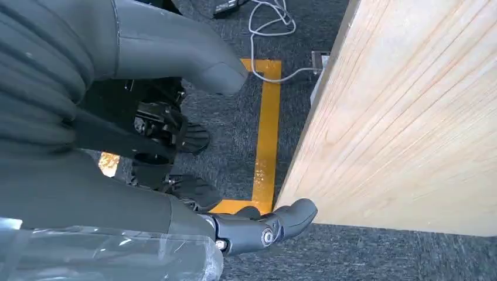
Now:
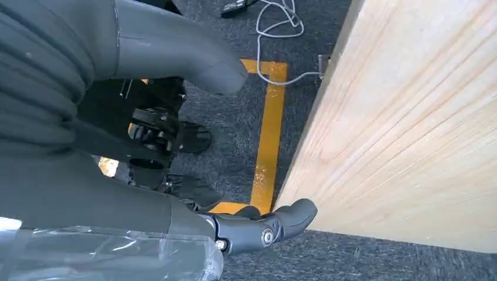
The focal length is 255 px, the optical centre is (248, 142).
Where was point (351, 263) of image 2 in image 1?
[354, 253]
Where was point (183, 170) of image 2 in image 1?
[183, 170]
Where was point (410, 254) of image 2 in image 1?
[412, 242]
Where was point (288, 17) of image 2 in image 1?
[279, 15]
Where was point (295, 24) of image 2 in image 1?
[287, 22]
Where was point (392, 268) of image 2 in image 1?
[395, 257]
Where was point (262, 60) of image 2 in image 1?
[256, 58]
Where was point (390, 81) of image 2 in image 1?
[397, 50]
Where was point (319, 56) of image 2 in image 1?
[312, 52]
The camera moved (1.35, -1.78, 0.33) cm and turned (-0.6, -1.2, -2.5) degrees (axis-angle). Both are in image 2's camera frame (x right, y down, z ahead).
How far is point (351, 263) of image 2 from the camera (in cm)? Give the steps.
In image 1: (354, 253)
Lens distortion: small
With the camera's turn undone = (354, 253) rotated by (0.6, 1.2, 2.5) degrees = (355, 255)
Parallax in y = 255 - 263 = -8 px, too small to triangulate
Depth by eye: about 68.7 cm
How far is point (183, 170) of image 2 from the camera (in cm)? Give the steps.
In image 1: (183, 170)
Lens distortion: small
With the camera's turn undone = (183, 170) rotated by (0.6, 1.2, 2.5) degrees = (188, 164)
Parallax in y = 164 - 170 = -6 px, too small to triangulate
Depth by eye: about 80.6 cm
